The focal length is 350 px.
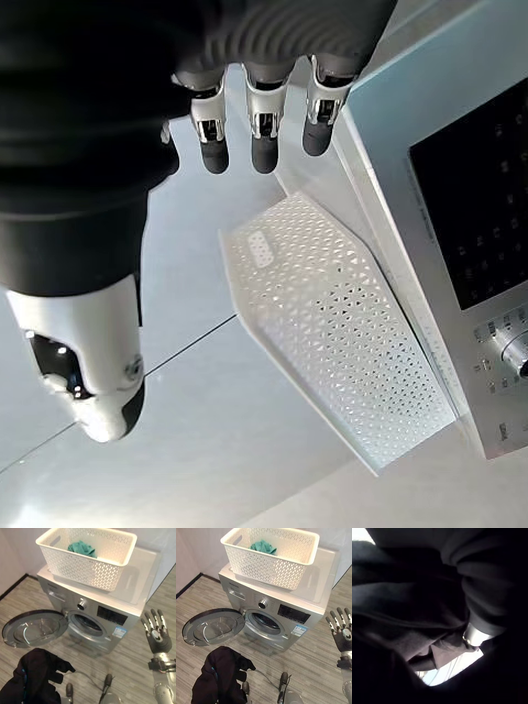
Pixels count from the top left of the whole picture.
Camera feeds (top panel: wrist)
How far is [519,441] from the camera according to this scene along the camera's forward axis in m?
0.409

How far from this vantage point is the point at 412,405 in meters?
0.432

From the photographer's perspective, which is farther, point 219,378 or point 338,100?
point 219,378

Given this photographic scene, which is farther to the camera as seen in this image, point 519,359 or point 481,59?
point 519,359

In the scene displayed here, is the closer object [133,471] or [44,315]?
[44,315]

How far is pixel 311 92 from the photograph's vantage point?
6.52 inches

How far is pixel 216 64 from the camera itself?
83 millimetres

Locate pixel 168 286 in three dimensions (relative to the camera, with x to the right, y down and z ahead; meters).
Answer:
(-0.205, 0.049, 0.737)

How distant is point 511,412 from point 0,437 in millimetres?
1068

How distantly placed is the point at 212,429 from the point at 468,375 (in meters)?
0.760

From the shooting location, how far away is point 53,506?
3.118ft

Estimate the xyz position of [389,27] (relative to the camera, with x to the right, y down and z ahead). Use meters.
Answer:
(0.067, -0.127, 0.196)

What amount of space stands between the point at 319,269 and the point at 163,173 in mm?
306

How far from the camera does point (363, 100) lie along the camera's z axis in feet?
0.678

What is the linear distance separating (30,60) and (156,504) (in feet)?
4.173

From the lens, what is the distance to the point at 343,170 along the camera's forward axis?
26.5 centimetres

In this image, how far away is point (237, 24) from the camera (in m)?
0.071
